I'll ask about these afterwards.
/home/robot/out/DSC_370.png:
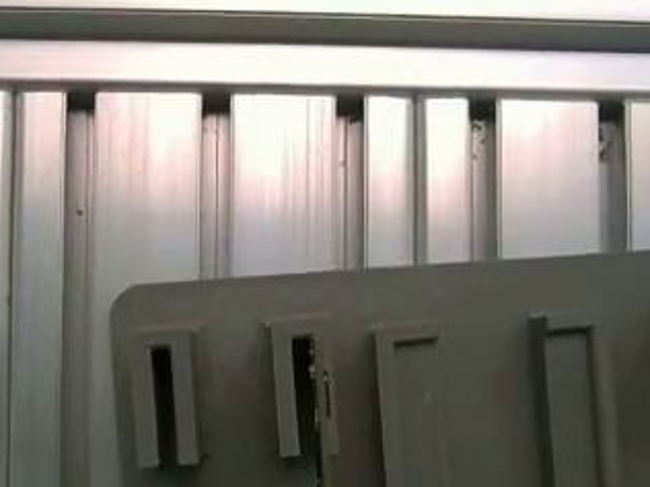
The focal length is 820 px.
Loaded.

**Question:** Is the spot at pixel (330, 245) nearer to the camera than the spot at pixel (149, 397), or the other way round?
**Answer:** Measured from the camera, the closer of the spot at pixel (149, 397) and the spot at pixel (330, 245) is the spot at pixel (149, 397).

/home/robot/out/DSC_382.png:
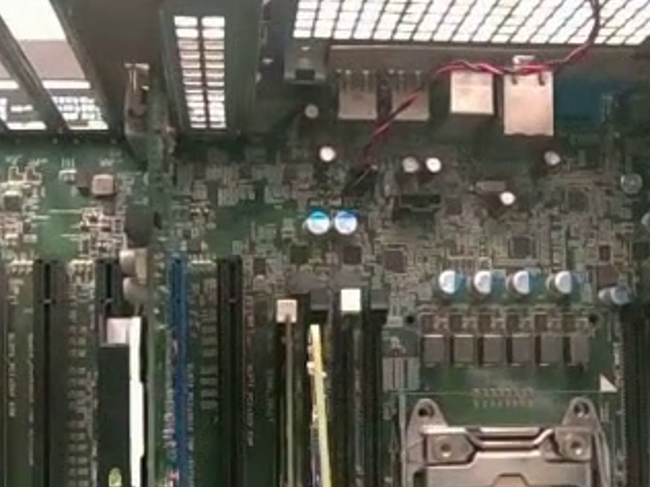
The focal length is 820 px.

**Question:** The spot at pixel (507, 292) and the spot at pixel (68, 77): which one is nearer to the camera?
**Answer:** Of the spot at pixel (507, 292) and the spot at pixel (68, 77), the lower depth value goes to the spot at pixel (68, 77).

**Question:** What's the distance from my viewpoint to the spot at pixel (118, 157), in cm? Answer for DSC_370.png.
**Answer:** The camera sees the spot at pixel (118, 157) at a depth of 24.3 cm.

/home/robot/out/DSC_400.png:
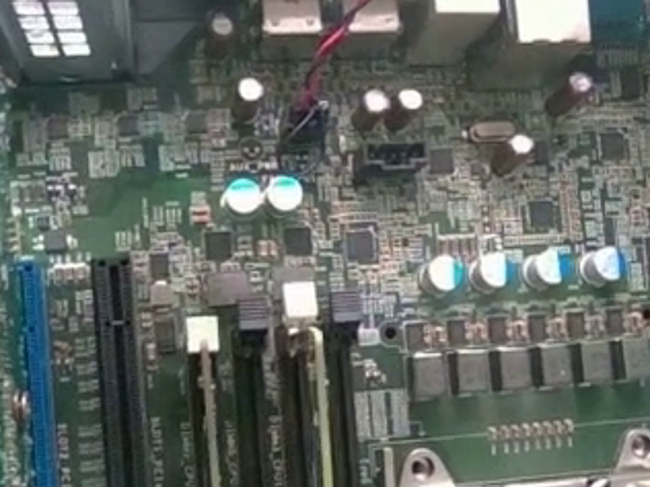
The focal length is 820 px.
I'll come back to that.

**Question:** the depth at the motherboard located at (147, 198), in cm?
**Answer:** The camera sees the motherboard located at (147, 198) at a depth of 19.0 cm.

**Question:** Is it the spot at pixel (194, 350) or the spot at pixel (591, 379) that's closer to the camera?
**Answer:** Comparing the spot at pixel (194, 350) and the spot at pixel (591, 379), the smaller distance from the camera belongs to the spot at pixel (194, 350).

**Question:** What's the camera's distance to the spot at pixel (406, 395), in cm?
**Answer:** The spot at pixel (406, 395) lies at roughly 19.2 cm from the camera.

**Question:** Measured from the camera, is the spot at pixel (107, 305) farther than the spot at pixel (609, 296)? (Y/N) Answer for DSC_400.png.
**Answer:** N

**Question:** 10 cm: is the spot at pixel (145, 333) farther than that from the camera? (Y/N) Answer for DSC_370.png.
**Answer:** Y

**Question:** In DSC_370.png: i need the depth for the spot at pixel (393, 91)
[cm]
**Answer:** The spot at pixel (393, 91) sits 25.4 cm from the camera.

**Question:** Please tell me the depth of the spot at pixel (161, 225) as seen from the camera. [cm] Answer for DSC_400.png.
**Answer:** The distance from the camera to the spot at pixel (161, 225) comes out to 18.9 cm.

